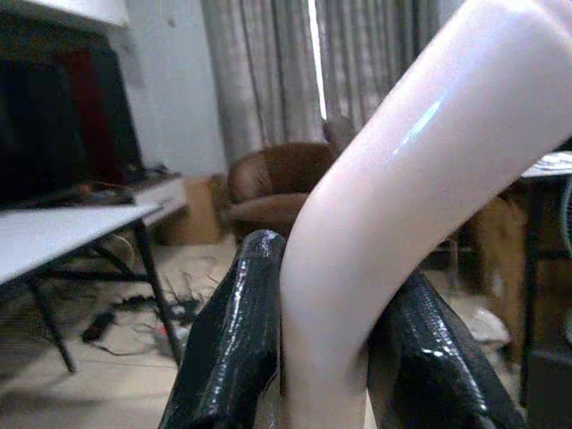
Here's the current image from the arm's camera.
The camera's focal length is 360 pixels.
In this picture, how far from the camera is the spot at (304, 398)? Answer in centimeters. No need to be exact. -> approx. 7 centimeters
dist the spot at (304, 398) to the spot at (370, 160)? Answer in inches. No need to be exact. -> approx. 2 inches
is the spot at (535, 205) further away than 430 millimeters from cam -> yes
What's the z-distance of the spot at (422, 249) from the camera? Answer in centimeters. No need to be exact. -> approx. 6 centimeters
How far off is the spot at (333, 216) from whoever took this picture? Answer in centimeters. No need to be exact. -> approx. 6 centimeters
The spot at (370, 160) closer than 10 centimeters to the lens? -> yes
